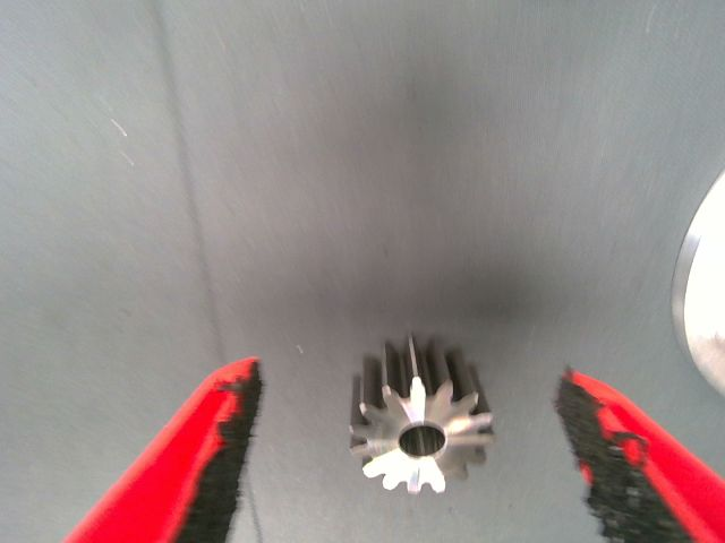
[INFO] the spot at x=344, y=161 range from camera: 0.15m
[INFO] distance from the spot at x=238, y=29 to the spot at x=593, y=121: 0.11m
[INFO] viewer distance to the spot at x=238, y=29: 0.13m
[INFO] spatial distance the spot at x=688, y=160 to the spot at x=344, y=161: 0.11m
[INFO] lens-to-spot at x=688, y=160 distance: 0.15m
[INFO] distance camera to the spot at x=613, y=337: 0.17m
